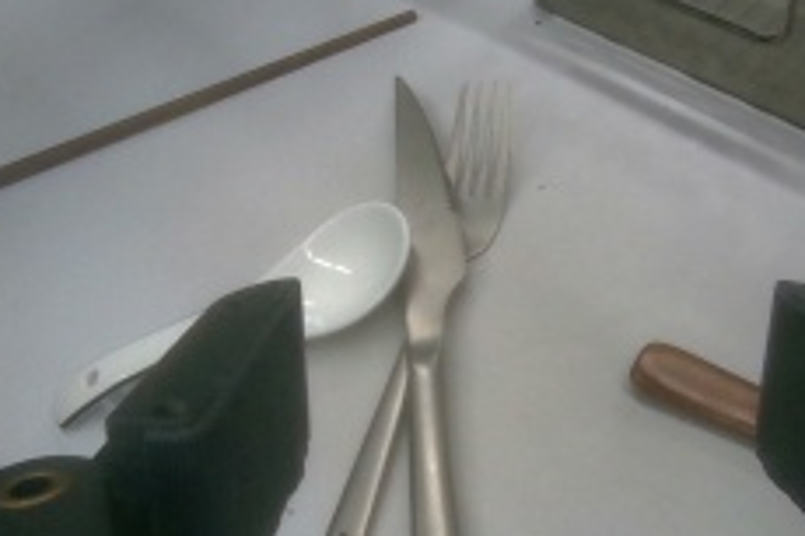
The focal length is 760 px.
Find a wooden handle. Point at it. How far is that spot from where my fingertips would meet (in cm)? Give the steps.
Where the fingertips would meet: pixel (525, 322), depth ≈ 11.2 cm
Wooden handle: pixel (673, 376), depth ≈ 21.1 cm
Ahead = object depth - fingertip depth = 21.1 - 11.2 = 9.9 cm
Right of the fingertips ≈ 4.9 cm
Down from the fingertips ≈ 2.1 cm
Straight-line distance = sqrt(ahead^2 + right^2 + down^2) = sqrt(9.9^2 + 4.9^2 + 2.1^2) = 11.2 cm
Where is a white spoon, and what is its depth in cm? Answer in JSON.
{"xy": [348, 260], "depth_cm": 24.9}
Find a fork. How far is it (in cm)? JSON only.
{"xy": [477, 159], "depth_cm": 27.8}
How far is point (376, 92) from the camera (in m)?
0.312
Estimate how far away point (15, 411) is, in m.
0.261
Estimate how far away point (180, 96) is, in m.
0.336
